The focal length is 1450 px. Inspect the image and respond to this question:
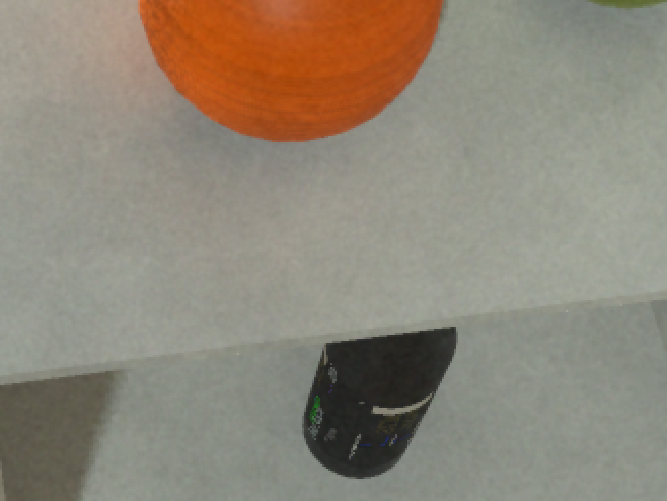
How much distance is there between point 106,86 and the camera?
1.319 ft

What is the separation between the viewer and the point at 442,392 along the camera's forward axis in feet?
2.343

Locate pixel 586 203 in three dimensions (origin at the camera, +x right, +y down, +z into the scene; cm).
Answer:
(7.0, -1.3, 40.5)

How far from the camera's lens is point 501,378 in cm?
72.2

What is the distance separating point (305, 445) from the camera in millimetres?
691

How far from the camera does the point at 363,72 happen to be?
1.168 ft

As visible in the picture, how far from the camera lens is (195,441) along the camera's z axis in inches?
26.93

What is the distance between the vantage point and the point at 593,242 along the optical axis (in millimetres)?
399

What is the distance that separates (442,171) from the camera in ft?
1.324

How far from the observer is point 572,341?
0.738m
